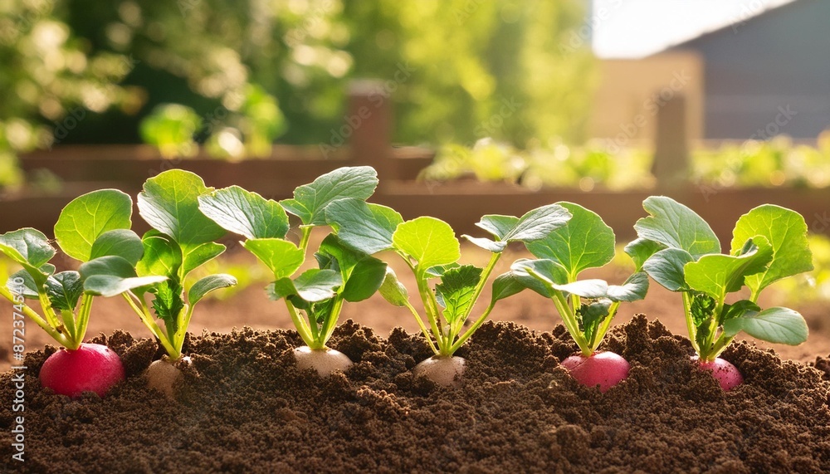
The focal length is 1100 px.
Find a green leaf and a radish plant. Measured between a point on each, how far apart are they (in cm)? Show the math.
Green leaf: pixel (520, 227), depth ≈ 41.4 cm
Radish plant: pixel (440, 266), depth ≈ 42.9 cm
Difference across the image ≈ 3.4 cm
Depth difference = 42.9 - 41.4 = 1.5 cm
Straight-line distance = √(difference across the image² + depth difference²) = √(3.4² + 1.5²) = 3.7 cm
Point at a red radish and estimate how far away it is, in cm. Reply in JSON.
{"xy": [82, 370], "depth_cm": 42.5}
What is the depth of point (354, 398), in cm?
41.3
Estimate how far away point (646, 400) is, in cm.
41.6
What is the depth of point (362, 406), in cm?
40.6
